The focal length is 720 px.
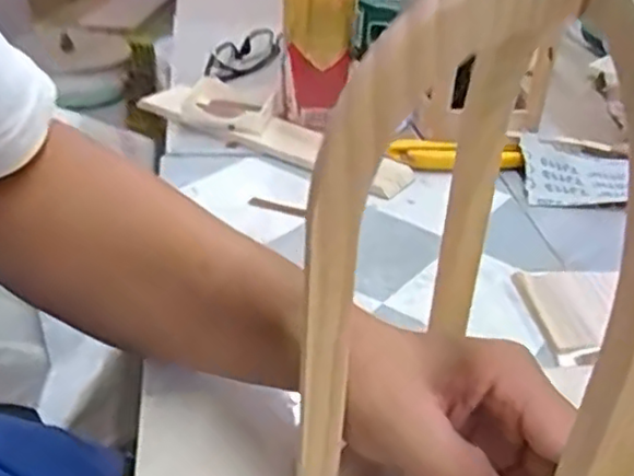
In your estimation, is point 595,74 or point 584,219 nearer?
point 584,219

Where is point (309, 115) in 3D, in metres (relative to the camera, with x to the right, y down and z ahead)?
(-0.003, -0.113, 0.696)

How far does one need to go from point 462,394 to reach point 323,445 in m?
0.058

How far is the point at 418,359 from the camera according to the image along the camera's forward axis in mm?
286

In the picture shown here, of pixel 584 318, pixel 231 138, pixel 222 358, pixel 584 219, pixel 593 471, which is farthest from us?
pixel 231 138

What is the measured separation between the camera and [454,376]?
0.909 feet

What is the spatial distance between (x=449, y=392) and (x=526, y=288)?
240mm

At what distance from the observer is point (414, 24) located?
0.646 ft

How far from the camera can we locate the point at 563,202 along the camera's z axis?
623 millimetres

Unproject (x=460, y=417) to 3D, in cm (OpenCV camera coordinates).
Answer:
(5.8, 7.2, 27.8)

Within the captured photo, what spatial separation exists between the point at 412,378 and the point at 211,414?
15.3 cm

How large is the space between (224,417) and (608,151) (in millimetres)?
515

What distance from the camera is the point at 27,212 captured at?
1.284ft

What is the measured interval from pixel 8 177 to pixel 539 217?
1.326 feet

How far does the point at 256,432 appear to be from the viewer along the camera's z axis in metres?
0.383

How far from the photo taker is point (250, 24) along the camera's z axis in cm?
123.8

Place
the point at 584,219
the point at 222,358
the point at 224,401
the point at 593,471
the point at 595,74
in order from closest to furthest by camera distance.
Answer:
the point at 593,471 < the point at 222,358 < the point at 224,401 < the point at 584,219 < the point at 595,74

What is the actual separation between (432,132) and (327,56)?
1.159 ft

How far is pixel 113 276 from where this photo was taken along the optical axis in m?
0.379

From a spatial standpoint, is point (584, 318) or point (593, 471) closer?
point (593, 471)

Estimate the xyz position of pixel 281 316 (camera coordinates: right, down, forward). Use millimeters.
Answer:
(-15, 37, 328)

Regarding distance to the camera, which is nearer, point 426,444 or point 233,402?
point 426,444

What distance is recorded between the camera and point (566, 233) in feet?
1.883
